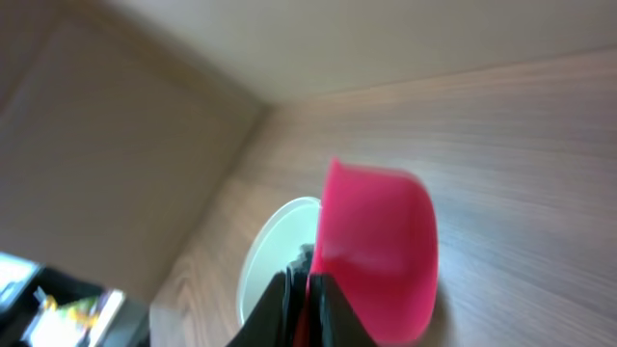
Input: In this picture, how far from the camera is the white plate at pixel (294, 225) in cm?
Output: 42.0cm
